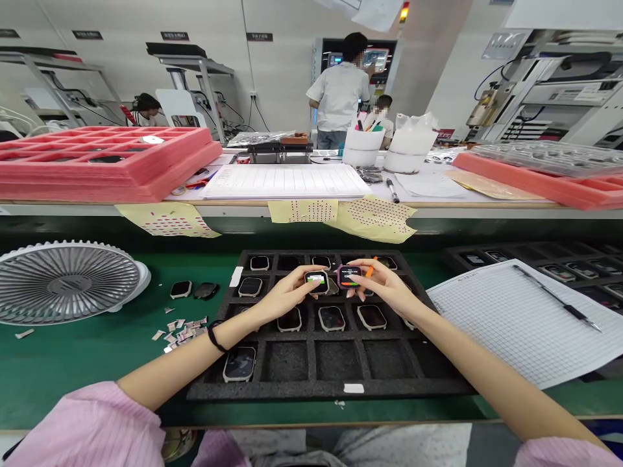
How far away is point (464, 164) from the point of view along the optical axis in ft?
1.786

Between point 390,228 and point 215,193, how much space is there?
0.342 meters

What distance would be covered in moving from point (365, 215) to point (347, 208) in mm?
41

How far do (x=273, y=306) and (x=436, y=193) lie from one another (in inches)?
15.34

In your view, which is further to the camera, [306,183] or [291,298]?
[306,183]

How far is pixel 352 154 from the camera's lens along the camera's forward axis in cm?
51.8

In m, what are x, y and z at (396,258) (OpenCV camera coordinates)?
(0.192, 0.074, 0.474)

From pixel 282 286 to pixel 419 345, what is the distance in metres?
0.227

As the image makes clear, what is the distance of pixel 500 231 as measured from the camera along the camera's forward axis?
1379 mm

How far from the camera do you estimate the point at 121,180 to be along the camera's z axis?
0.296m

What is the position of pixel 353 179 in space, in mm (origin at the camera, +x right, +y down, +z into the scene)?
(87, -148, 434)

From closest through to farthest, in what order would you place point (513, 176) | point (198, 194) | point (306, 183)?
1. point (198, 194)
2. point (306, 183)
3. point (513, 176)

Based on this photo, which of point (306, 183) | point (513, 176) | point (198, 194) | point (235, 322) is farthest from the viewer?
point (513, 176)

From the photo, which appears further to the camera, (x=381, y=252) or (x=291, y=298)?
(x=381, y=252)

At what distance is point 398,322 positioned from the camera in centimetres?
33.7

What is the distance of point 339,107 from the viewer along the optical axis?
188.2 centimetres

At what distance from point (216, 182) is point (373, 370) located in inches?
19.03

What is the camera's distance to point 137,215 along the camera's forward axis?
1.234 ft

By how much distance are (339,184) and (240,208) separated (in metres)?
0.202

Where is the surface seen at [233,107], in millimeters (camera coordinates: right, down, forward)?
(-981, -2085, 2576)

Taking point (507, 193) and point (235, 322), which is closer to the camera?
point (235, 322)

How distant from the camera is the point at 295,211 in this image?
14.97 inches

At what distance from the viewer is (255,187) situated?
15.17 inches
